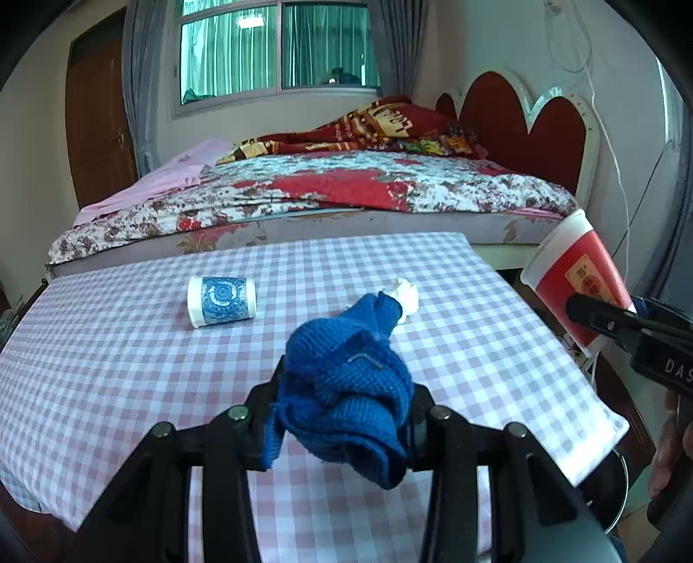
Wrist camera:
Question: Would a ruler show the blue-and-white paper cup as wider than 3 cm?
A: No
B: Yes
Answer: B

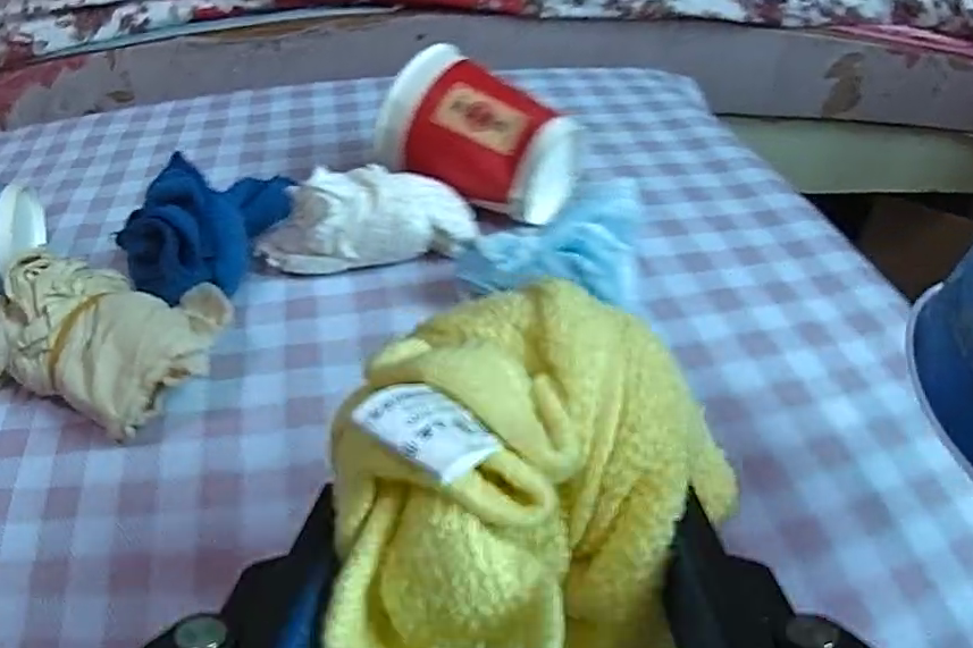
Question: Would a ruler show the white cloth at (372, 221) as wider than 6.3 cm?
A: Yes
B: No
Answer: B

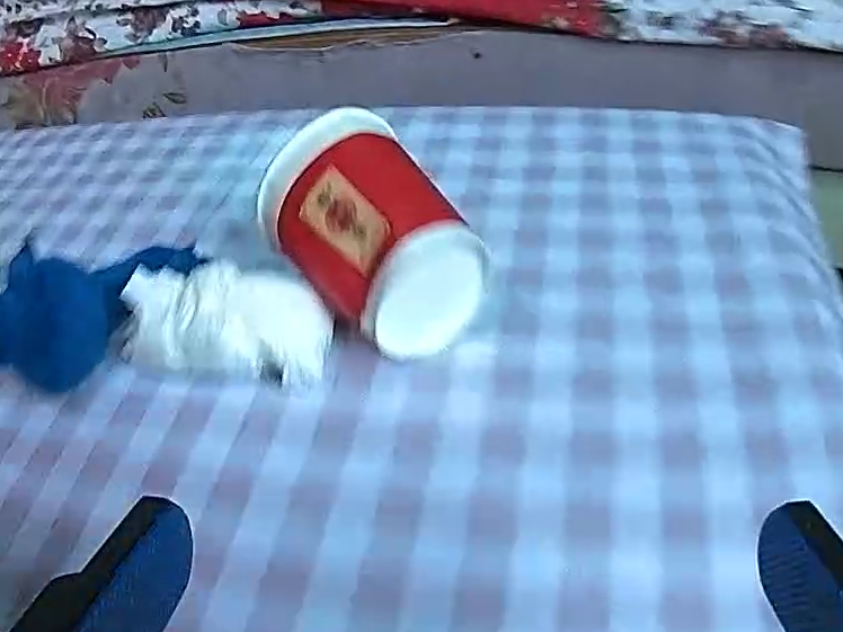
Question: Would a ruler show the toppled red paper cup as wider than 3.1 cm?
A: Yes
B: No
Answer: A

